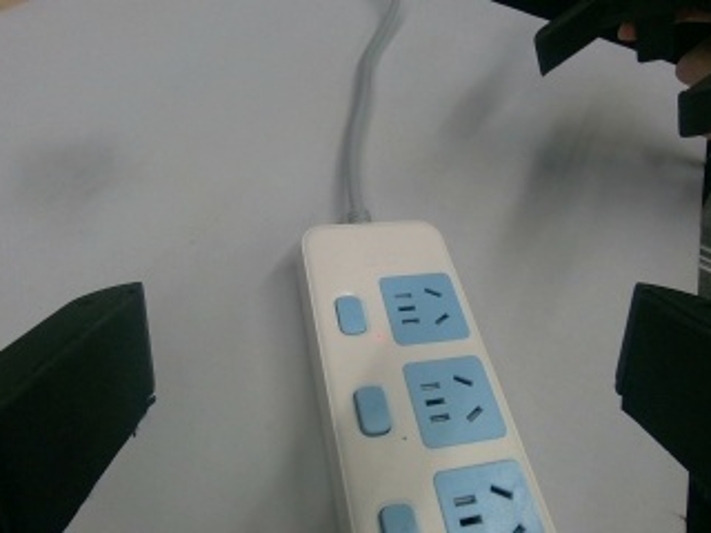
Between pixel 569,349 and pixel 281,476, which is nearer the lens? Pixel 281,476.
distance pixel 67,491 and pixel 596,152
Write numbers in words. Three hundred seventy-three millimetres.
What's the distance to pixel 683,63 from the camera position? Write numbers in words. Two hundred sixty-four millimetres.
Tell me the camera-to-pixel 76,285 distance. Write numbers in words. Two hundred twenty-two millimetres.
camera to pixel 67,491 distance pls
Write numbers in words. Sixty-three millimetres.
